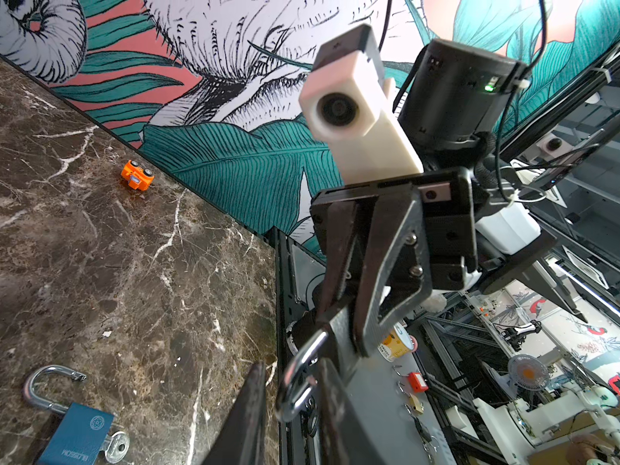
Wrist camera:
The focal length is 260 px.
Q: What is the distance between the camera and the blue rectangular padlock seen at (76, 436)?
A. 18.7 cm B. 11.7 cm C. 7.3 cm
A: A
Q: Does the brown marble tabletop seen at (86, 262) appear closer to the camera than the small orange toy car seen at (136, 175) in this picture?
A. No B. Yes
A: B
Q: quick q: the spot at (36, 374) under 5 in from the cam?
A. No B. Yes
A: A
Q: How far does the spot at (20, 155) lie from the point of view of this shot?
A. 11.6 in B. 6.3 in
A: A
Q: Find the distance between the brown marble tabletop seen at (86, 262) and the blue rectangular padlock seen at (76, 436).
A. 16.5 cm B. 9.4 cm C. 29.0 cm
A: A
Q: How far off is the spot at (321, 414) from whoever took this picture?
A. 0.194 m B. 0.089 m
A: B
